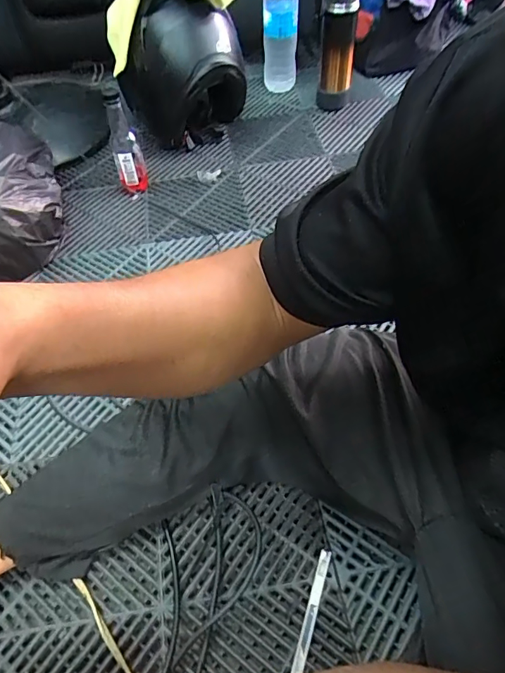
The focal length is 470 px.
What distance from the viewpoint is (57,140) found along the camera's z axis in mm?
960

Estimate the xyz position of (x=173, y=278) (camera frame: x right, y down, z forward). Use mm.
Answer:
(-49, -36, 289)

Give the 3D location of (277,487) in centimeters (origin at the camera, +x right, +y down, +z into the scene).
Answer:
(3.1, 19.4, 60.6)

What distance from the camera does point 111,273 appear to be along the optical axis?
0.818 meters

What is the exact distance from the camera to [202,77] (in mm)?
880

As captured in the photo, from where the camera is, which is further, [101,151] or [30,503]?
[101,151]

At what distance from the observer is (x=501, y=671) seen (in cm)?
34.5

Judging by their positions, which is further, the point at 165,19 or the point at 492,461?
the point at 165,19

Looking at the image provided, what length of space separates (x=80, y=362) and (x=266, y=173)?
2.787 feet

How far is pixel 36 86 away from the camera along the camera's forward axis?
1.078 m

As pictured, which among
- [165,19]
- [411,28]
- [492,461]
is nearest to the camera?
[492,461]

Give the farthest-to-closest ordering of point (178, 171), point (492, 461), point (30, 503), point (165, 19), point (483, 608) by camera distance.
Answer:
point (178, 171) → point (165, 19) → point (30, 503) → point (492, 461) → point (483, 608)

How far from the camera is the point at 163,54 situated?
85.1 cm

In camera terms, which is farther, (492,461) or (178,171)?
(178,171)

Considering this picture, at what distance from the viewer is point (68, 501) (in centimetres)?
51.6

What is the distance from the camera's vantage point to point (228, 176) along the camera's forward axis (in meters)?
0.961

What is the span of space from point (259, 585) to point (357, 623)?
4.38 inches

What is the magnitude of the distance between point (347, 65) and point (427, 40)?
299mm

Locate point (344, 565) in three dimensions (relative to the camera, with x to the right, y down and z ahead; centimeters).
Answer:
(10.5, 26.2, 54.6)

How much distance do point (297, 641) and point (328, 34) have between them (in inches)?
42.67

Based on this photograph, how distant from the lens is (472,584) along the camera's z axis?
0.388 metres

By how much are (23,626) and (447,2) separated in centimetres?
144.8

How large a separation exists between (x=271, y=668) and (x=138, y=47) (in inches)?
38.33
